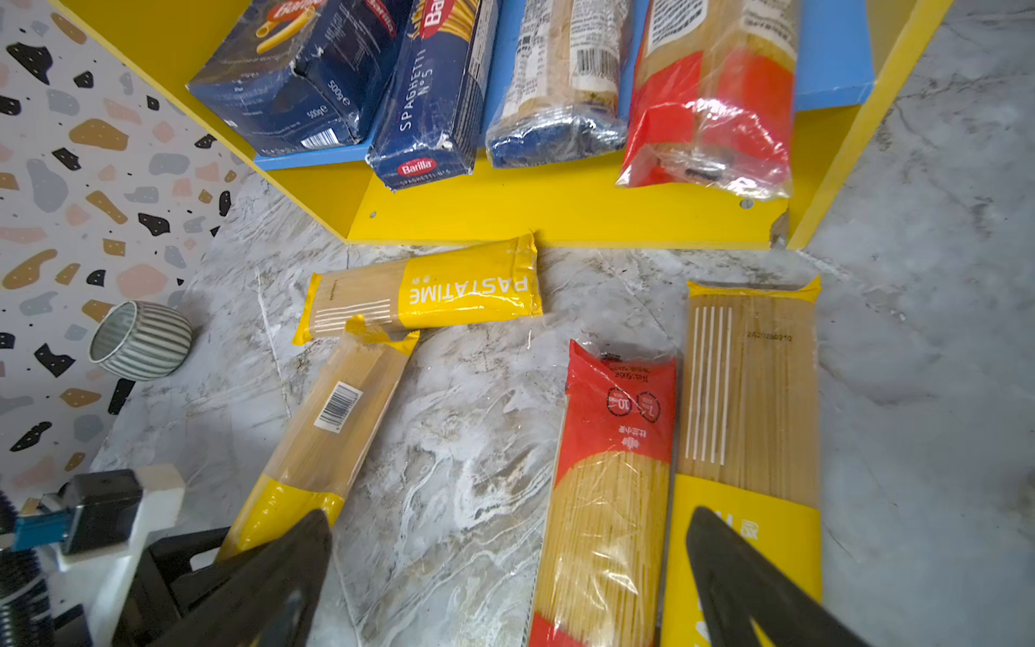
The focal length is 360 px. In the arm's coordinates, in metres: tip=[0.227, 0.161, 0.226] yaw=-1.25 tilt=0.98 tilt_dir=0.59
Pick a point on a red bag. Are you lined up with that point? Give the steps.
Red bag: pixel (611, 504)
Spot straight below the gripper: (601, 518)
Offset right in the picture ≈ 0.008 m
Offset up in the picture ≈ 0.008 m
Picture right, in the arm's axes = (cos(yaw), sin(yaw)) = (cos(-1.25), sin(-1.25)) = (0.315, -0.949)
Picture up, in the arm's axes = (-sin(yaw), cos(yaw)) = (0.949, 0.315)
Move = offset right × picture right + offset up × picture up = 0.008 × (0.315, -0.949) + 0.008 × (0.949, 0.315) = (0.010, -0.005) m
New position = tip + move = (0.227, 0.161) + (0.010, -0.005) = (0.237, 0.156) m
Length of the move = √(0.010² + (-0.005)²) = 0.011 m
Lined up (within 0.02 m)? 0.011 < 0.02, so yes
